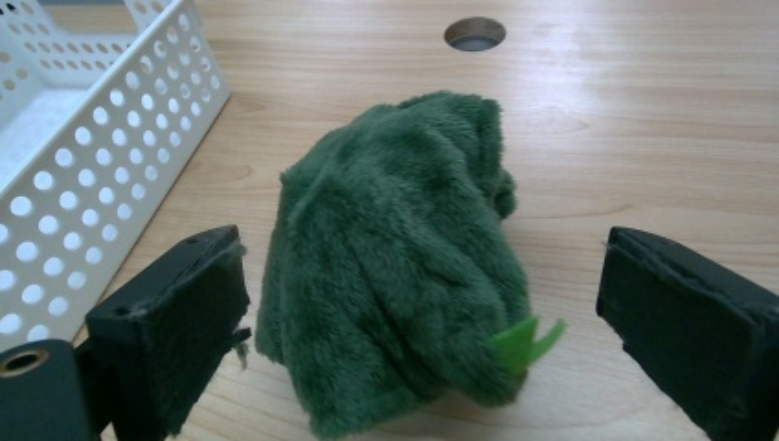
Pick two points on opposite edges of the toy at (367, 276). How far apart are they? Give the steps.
Actual size ≈ 9.4 cm
Opposite edges: (259, 308), (504, 236)
Size in the image = √((504 − 259)² + (308 − 236)²) = 255 px
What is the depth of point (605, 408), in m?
0.165
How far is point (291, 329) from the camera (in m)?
0.130
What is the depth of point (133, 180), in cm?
23.5
